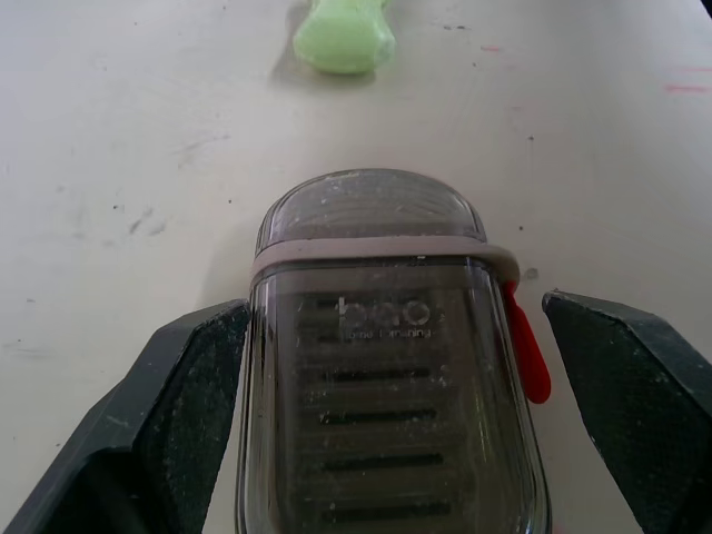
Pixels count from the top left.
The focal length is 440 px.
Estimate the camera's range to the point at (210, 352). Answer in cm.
I'd estimate 8.1 cm.
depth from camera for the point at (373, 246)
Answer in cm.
Roughly 11.3 cm.
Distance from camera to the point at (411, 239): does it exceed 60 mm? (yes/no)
Yes
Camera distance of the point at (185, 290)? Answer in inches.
About 5.6 in.
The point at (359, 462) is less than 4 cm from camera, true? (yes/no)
No
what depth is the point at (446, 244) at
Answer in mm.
It's 114 mm away.
